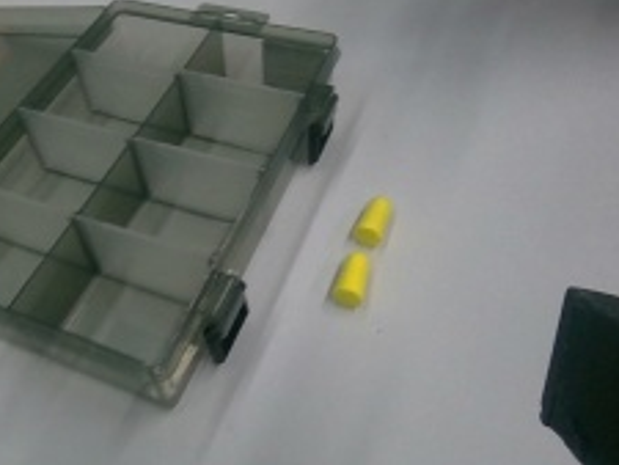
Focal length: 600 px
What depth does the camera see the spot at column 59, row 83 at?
30.0 cm or so.

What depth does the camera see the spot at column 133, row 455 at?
21.7 cm or so.

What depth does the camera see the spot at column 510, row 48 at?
37.3 cm or so.

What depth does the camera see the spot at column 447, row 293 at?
27.1 cm or so.

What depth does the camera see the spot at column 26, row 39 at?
36.1 cm or so.

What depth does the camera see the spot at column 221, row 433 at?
22.6 cm or so.

